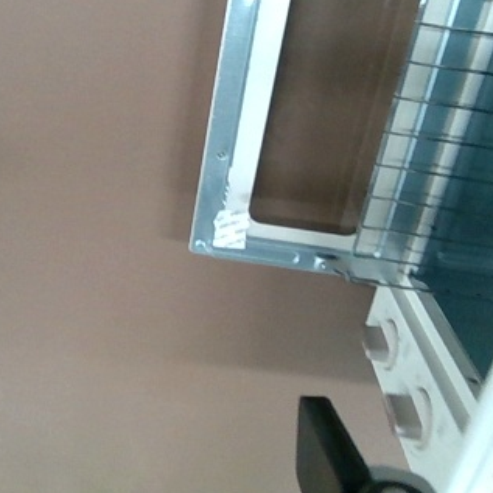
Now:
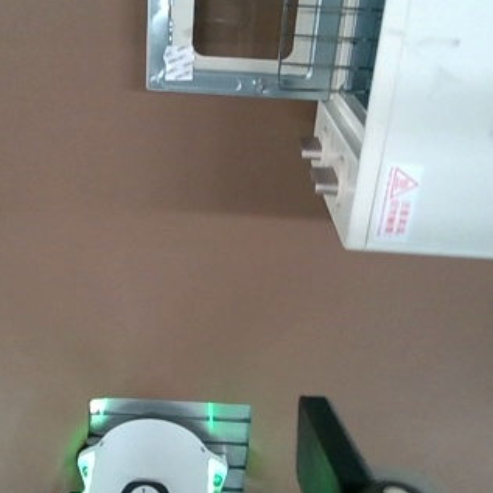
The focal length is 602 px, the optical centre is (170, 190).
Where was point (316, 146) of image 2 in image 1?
[382, 348]
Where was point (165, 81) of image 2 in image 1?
[213, 247]
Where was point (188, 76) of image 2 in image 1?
[240, 245]
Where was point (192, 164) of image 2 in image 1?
[226, 318]
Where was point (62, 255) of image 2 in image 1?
[69, 397]
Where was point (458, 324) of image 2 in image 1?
hidden
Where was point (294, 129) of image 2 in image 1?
[344, 293]
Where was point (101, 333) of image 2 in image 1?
[103, 474]
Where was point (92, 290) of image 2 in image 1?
[98, 432]
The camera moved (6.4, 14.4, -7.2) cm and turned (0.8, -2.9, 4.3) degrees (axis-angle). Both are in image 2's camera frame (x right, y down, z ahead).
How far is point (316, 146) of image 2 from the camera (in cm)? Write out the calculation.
In image 1: (382, 348)
Lens distortion: small
Corrected for the turn = (382, 348) rotated by (-0.8, 2.9, -4.3) degrees = (430, 342)
Parallax in y = 342 − 146 = 196 px
Pixels from centre = 342 − 190 = 152 px
Depth = (focal length × move down − pixels from centre × move ahead) ÷ parallax = (602 × 14.4 − 152 × (-7.2)) ÷ 196 = (8668.8 − (-1094.4)) ÷ 196 = 9763.2 ÷ 196 = 49.8 cm
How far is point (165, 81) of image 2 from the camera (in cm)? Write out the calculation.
In image 1: (213, 247)
Lens distortion: small
Corrected for the turn = (213, 247) rotated by (-0.8, 2.9, -4.3) degrees = (248, 251)
Parallax in y = 251 − 81 = 170 px
Pixels from centre = 251 − 190 = 61 px
Depth = (focal length × move down − pixels from centre × move ahead) ÷ parallax = (602 × 14.4 − 61 × (-7.2)) ÷ 170 = (8668.8 − (-439.2)) ÷ 170 = 9108 ÷ 170 = 53.6 cm
